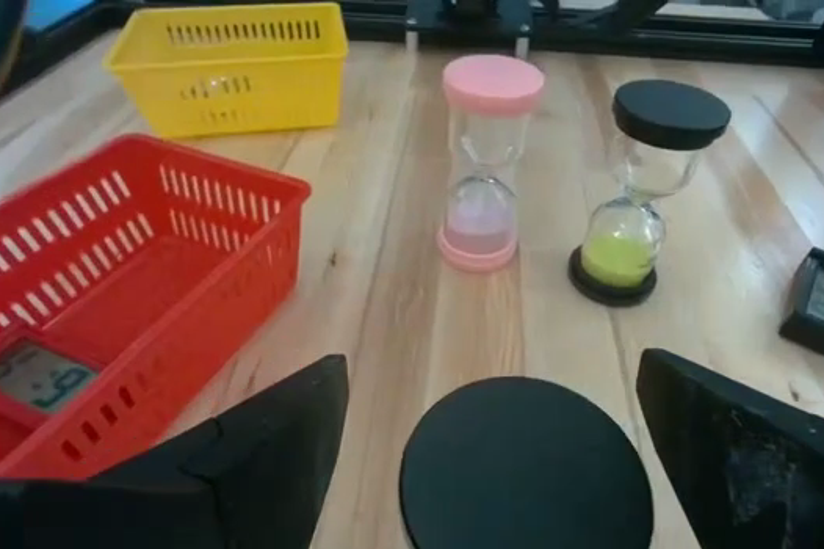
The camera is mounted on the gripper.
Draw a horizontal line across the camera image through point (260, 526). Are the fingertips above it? Yes.
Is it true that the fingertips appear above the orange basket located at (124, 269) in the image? No.
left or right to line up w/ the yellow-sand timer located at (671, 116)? For the yellow-sand timer located at (671, 116), it's right.
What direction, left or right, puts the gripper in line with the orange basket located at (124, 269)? It's left for the orange basket located at (124, 269).
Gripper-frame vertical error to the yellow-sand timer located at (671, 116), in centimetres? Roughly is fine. Move the gripper 5 cm up.
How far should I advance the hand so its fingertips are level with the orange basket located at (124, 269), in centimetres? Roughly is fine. 15 cm from the fingertips.
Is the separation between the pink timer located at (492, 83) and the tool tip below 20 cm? Yes
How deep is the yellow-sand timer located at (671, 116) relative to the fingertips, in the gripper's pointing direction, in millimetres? Close to 112 mm.
